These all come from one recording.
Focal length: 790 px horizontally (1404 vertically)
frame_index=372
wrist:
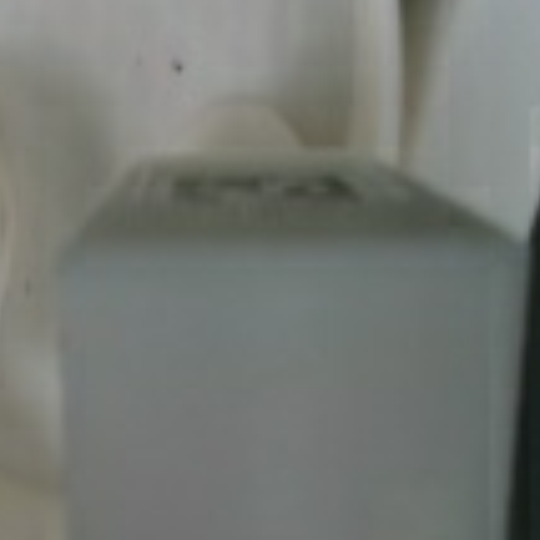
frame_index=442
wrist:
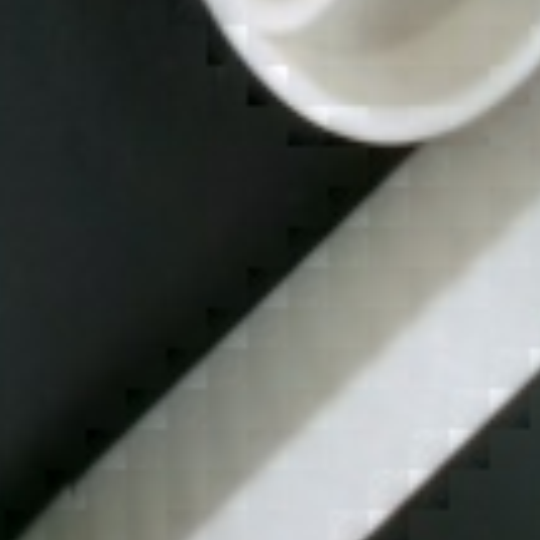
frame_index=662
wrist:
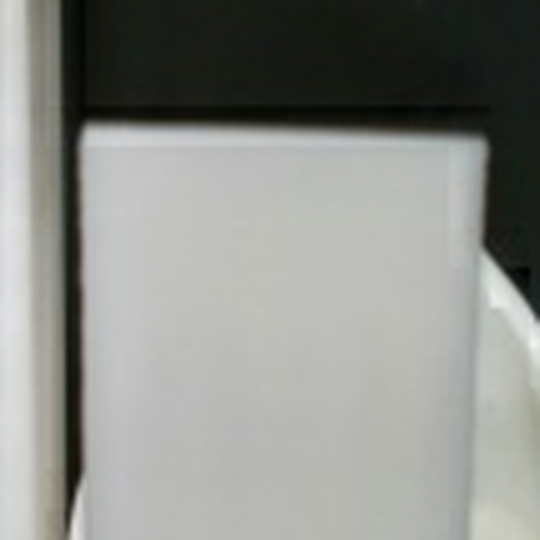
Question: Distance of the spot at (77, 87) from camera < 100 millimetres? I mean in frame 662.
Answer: no

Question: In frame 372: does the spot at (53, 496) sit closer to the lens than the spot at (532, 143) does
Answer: no

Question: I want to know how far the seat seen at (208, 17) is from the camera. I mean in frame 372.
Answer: approximately 141 millimetres

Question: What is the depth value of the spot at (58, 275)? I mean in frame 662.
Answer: approximately 155 millimetres

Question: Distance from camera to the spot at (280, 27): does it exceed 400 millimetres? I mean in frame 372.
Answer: no

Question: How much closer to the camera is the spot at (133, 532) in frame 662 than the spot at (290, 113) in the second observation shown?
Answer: 87 millimetres

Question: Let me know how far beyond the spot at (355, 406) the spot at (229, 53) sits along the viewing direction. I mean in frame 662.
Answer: approximately 86 millimetres

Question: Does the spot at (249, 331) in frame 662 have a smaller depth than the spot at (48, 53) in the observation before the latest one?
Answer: yes

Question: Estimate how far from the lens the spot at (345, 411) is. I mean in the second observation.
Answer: approximately 151 millimetres

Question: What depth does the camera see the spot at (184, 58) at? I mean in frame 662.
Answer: approximately 165 millimetres

